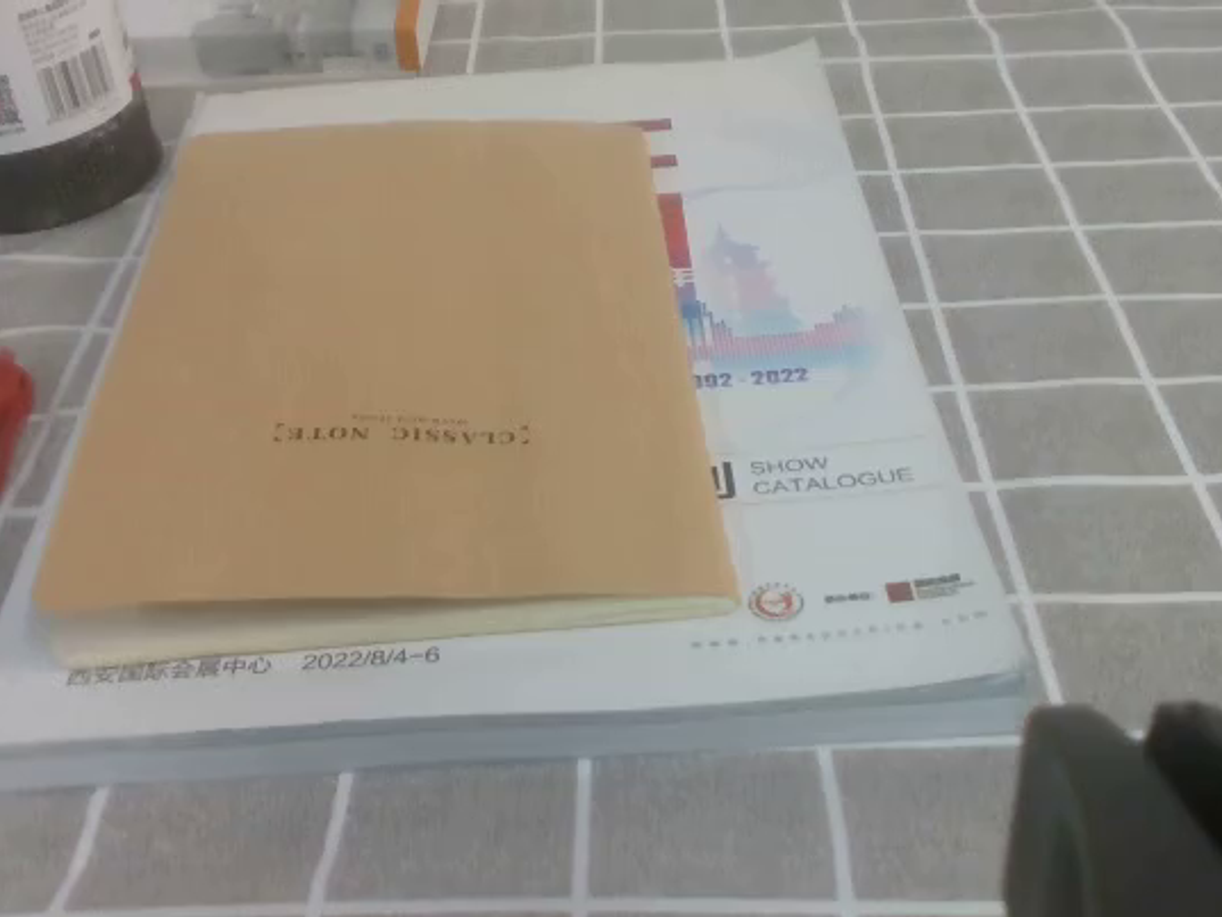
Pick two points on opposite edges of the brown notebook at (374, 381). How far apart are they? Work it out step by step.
Physical size ≈ 14.0 cm
Edges: (95, 403), (683, 358)
Size in pixels = √((683 − 95)² + (403 − 358)²) = 590 px
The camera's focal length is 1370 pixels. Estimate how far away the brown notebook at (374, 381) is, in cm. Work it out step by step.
Depth = focal length × physical size ÷ size in pixels = 1370 × 14.0 ÷ 590 = 32.5 cm
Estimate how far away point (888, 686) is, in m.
0.270
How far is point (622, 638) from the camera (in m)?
0.281
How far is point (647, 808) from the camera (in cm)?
26.5
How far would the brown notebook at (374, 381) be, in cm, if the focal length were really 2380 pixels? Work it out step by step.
Depth = focal length × physical size ÷ size in pixels = 2380 × 14.0 ÷ 590 = 56.5 cm
